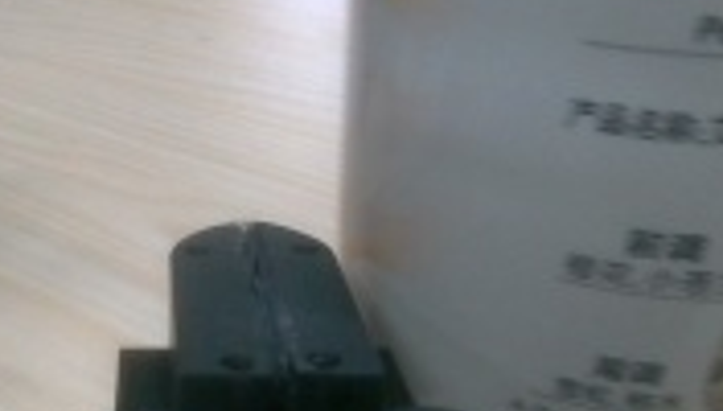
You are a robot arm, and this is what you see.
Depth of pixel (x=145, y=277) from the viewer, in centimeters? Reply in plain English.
Along the camera's viewing axis, pixel (x=145, y=277) is 29.8 centimeters out.

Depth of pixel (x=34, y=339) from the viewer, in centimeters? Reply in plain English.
Along the camera's viewing axis, pixel (x=34, y=339) is 26.8 centimeters out.

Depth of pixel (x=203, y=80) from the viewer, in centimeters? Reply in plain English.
Along the camera's viewing axis, pixel (x=203, y=80) is 42.7 centimeters out.

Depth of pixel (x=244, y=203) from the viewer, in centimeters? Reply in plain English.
Along the camera's viewing axis, pixel (x=244, y=203) is 34.0 centimeters out.

